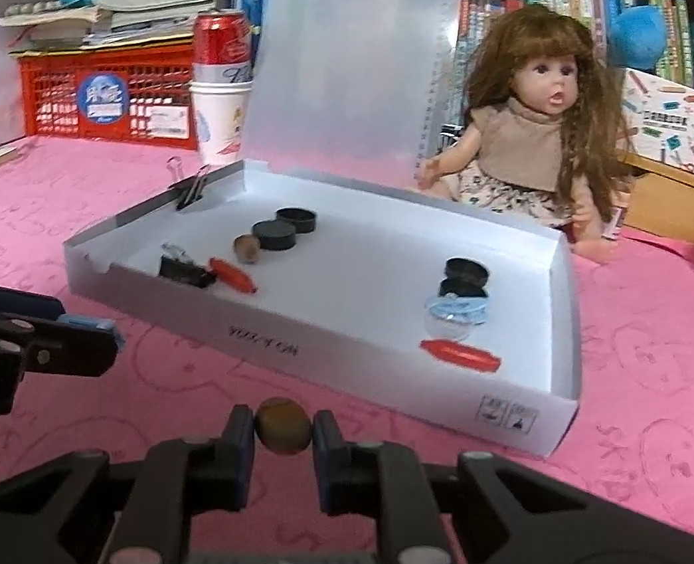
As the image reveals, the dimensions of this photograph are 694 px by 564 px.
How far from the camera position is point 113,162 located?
1.801 feet

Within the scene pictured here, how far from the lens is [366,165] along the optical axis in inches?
20.52

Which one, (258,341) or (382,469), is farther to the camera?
(258,341)

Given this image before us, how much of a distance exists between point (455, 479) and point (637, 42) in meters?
0.558

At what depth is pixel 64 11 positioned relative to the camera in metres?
0.535

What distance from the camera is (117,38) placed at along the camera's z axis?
1.836 feet

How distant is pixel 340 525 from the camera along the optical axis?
0.175 metres

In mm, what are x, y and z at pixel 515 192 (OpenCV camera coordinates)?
(175, -91, 485)

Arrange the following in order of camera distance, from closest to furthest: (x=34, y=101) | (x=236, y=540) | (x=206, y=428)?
(x=236, y=540), (x=206, y=428), (x=34, y=101)

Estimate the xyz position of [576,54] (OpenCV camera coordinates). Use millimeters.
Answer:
(226, -217, 404)

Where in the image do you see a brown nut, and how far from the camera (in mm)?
(283,425), 115 mm

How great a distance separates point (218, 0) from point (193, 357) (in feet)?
1.590

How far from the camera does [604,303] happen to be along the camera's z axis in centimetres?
36.2

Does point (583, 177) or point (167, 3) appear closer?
point (583, 177)

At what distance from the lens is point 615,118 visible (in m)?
0.432

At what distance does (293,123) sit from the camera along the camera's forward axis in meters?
0.539

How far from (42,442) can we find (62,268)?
0.171 m

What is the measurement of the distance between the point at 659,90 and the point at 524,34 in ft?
0.655
